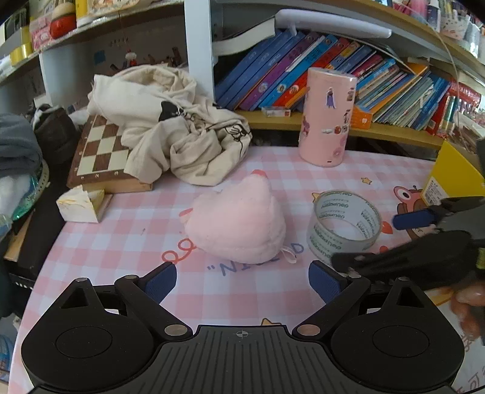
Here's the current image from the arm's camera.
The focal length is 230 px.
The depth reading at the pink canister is 29 cm.
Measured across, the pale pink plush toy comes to 9 cm.
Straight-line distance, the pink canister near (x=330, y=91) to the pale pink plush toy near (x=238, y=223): 25 cm.
